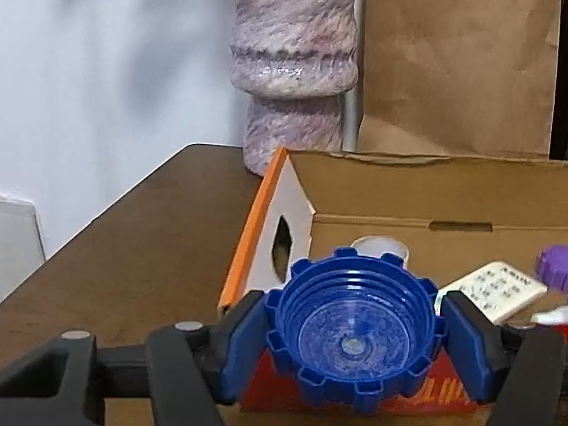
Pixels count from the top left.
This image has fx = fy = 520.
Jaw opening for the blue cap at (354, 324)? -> About 2 in.
